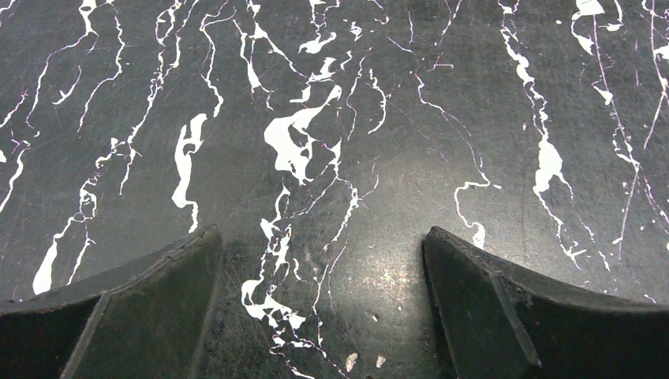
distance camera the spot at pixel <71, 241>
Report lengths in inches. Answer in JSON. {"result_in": 6.4}
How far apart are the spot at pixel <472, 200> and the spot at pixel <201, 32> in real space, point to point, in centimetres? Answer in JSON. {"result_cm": 18.0}
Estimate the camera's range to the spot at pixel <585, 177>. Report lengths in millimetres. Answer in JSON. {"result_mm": 158}
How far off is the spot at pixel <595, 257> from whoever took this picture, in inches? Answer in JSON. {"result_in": 5.7}
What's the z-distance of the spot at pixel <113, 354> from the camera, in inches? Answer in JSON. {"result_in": 2.9}
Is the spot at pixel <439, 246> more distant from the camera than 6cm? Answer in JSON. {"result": true}
